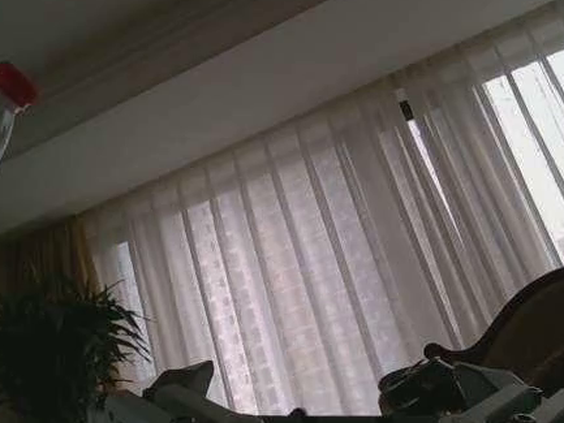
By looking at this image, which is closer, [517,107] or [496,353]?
[496,353]

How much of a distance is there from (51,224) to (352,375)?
195.0 centimetres

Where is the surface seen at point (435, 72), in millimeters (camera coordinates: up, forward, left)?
(724, 2673, -802)

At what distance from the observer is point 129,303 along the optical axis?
292.8cm

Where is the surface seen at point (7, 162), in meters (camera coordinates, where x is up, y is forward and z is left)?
(0.210, 2.275, 1.184)

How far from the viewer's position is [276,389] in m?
2.476

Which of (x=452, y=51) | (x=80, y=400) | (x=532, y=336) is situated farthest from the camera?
(x=452, y=51)

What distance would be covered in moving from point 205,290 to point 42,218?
40.29 inches

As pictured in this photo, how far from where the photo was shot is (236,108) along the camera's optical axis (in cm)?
244.8

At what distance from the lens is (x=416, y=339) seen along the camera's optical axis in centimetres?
231.4

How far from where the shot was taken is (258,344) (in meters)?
2.574

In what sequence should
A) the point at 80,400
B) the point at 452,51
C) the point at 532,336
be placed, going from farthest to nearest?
the point at 452,51 → the point at 80,400 → the point at 532,336

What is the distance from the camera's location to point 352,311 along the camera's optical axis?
2455mm

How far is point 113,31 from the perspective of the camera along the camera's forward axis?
2127 mm

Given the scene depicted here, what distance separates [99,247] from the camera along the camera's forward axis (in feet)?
10.182

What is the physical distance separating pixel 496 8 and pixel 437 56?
0.451 metres

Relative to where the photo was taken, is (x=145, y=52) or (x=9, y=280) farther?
(x=9, y=280)

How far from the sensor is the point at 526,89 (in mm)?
2486

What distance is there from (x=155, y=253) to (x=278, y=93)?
1182 millimetres

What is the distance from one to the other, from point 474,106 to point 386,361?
1.343 meters

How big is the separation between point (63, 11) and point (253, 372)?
178.2 centimetres

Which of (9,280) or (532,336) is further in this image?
(9,280)

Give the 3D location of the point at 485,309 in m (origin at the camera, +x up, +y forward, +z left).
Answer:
(-0.447, 2.257, -0.932)
